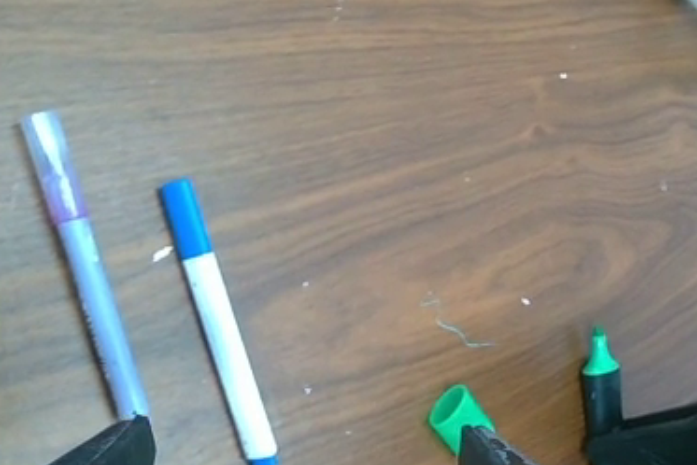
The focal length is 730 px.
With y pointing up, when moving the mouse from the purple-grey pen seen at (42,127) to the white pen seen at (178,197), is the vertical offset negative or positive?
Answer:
negative
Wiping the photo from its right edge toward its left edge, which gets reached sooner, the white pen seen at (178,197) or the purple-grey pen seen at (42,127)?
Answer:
the white pen
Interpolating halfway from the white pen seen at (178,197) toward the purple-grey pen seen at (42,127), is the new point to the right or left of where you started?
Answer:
left
